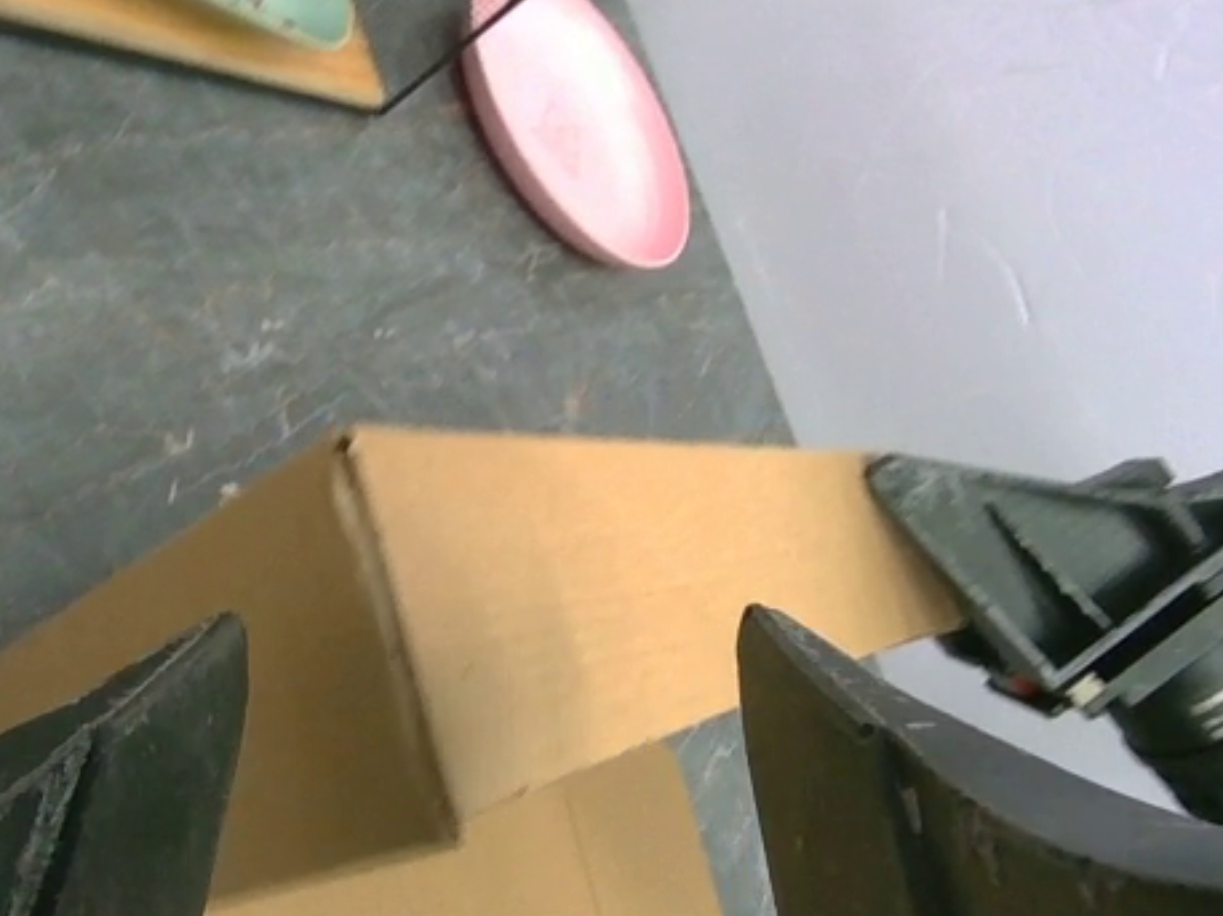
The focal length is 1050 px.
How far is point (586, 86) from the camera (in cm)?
65.7
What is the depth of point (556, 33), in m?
0.64
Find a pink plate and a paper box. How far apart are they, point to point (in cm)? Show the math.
Pink plate: at (578, 132), depth ~ 63.9 cm
Paper box: at (481, 618), depth ~ 16.4 cm
Difference across the image ~ 25.0 cm
Depth difference = 63.9 - 16.4 = 47.5 cm
Distance = sqrt(difference across the image**2 + depth difference**2) = sqrt(25.0**2 + 47.5**2) = 53.7 cm
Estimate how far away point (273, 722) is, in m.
0.17
